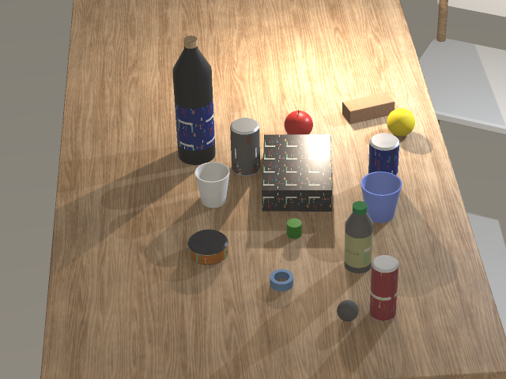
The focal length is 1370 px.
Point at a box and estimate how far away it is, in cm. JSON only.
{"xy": [296, 173], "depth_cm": 304.0}
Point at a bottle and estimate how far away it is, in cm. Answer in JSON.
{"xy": [358, 239], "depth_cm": 279.3}
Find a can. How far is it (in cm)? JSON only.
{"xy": [245, 146], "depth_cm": 308.1}
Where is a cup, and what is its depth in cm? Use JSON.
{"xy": [213, 183], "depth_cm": 298.6}
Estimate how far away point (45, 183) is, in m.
4.496
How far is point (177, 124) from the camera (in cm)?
313.5
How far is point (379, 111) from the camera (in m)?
3.307
